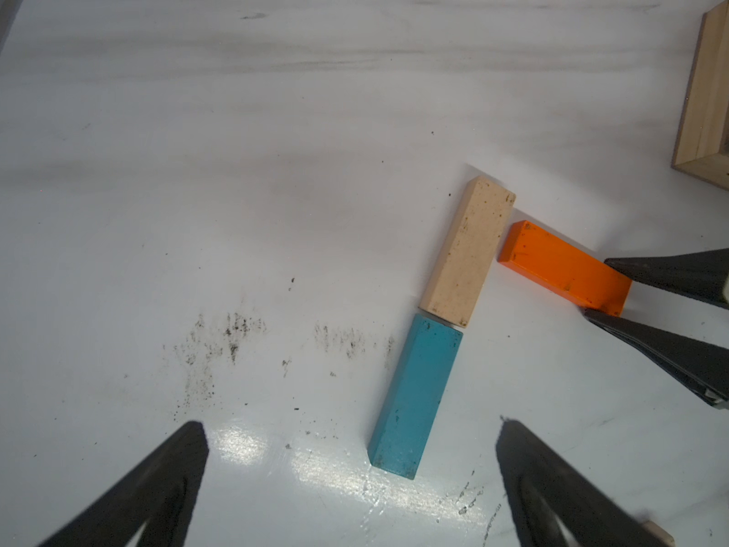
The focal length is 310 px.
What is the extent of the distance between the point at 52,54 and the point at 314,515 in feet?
0.994

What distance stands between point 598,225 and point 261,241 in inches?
9.33

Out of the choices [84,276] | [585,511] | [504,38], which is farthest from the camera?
[504,38]

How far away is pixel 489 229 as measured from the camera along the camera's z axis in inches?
7.82

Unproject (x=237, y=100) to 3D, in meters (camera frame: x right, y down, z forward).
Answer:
(-0.080, -0.101, 0.187)

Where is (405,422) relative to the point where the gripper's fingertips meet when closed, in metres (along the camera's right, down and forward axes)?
(0.028, 0.036, 0.093)

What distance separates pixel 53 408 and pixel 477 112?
1.029 feet

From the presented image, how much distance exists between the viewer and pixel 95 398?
0.570 ft

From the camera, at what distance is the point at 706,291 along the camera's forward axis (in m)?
0.179

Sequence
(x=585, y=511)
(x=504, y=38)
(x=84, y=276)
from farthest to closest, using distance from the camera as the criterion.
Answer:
(x=504, y=38)
(x=84, y=276)
(x=585, y=511)

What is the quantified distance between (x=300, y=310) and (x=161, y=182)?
110 mm

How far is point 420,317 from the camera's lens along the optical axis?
194 mm

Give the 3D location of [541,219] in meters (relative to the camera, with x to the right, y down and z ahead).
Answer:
(0.124, -0.036, 0.220)

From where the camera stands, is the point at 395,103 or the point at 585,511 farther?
the point at 395,103

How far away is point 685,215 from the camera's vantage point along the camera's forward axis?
24.0cm

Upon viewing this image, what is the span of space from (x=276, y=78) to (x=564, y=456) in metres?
0.308

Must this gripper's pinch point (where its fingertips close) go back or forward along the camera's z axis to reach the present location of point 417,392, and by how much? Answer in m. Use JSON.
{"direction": "forward", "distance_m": 0.094}

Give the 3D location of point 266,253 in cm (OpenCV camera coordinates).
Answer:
(-6.2, -1.2, 19.0)

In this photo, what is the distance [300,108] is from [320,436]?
0.196m

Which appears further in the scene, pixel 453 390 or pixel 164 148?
pixel 453 390

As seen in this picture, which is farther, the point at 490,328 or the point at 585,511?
the point at 490,328

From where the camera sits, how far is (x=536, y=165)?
8.65 inches

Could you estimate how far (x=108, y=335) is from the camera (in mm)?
175

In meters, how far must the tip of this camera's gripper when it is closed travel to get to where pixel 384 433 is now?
0.101

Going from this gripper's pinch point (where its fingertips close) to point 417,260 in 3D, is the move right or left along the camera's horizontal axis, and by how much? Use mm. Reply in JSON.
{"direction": "right", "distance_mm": 38}

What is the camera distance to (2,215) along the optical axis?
166 mm

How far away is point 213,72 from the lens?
18.4 centimetres
